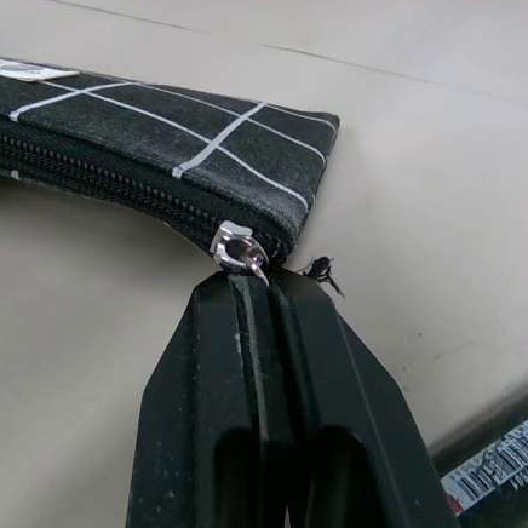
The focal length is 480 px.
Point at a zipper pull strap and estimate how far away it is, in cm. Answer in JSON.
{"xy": [236, 250], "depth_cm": 9.2}
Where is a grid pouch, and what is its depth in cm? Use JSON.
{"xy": [195, 159], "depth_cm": 10.9}
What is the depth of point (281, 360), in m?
0.065
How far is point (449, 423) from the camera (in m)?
0.112
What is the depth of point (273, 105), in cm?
17.6
